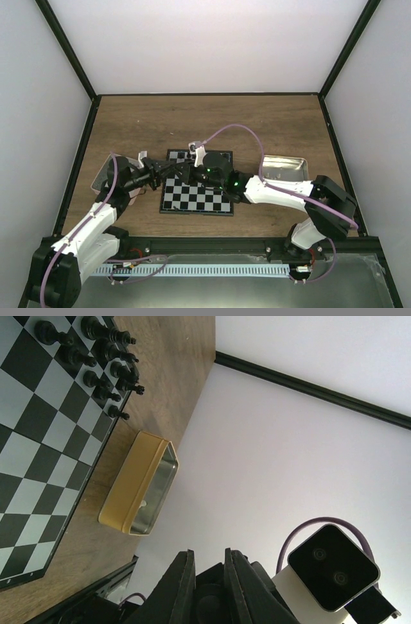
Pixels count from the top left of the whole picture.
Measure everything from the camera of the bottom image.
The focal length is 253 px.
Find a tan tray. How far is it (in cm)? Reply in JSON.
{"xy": [129, 490], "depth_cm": 42.7}
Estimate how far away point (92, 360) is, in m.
0.207
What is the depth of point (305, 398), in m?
0.872
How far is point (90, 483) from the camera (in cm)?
35.6
